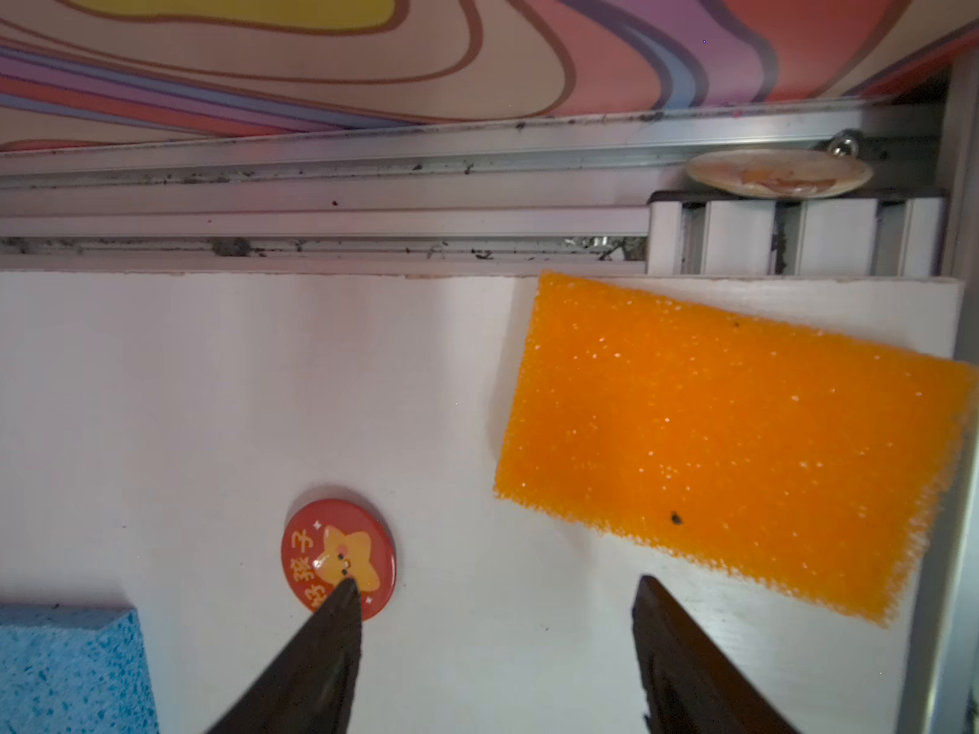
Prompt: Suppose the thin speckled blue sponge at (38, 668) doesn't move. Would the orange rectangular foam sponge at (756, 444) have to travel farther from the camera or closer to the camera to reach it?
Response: farther

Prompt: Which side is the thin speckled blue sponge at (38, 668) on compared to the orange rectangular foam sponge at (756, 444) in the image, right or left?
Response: left

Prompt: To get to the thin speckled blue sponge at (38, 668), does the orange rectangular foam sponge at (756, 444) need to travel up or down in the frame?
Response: down

